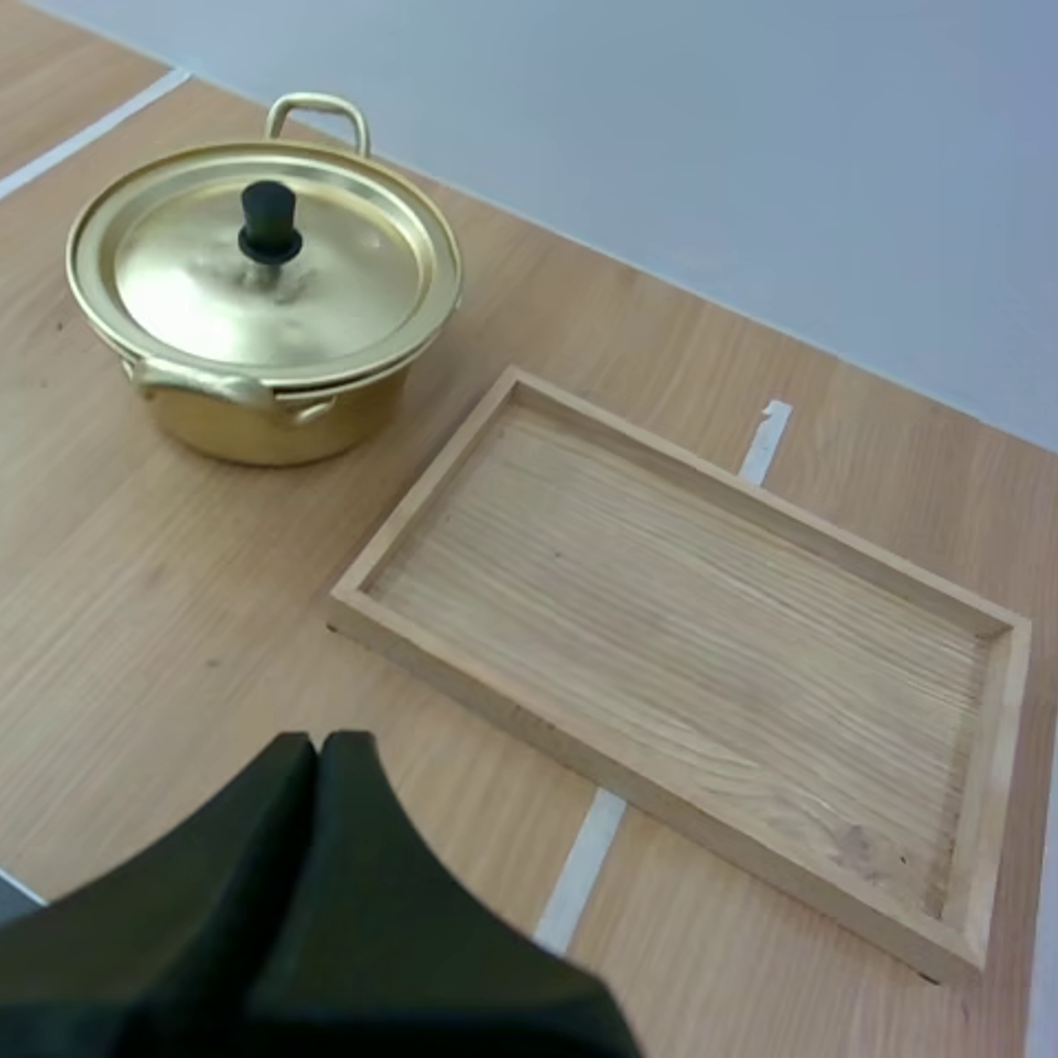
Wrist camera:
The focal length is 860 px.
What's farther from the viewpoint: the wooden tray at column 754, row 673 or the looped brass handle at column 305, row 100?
The looped brass handle is the farther one.
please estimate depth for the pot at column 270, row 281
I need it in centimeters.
The camera is 37 centimeters from the pot at column 270, row 281.
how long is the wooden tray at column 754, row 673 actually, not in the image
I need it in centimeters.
Approximately 26 centimeters.
